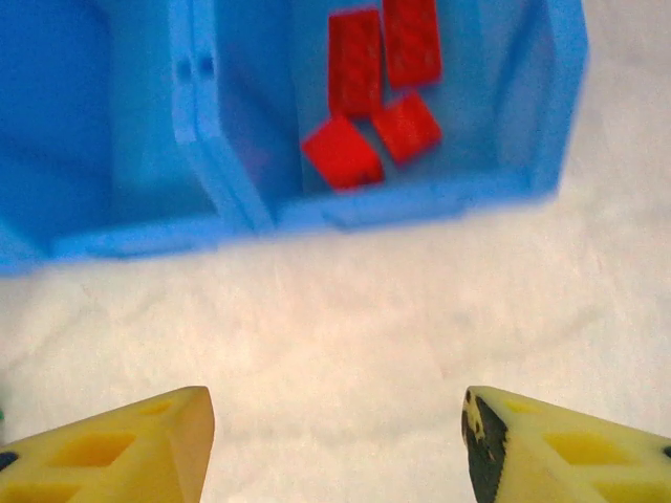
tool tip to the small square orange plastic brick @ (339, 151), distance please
17.4 cm
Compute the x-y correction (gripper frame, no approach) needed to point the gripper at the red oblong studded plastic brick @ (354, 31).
right by 1.2 cm, then up by 8.3 cm
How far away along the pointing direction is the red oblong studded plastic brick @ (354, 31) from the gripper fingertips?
21.8 cm
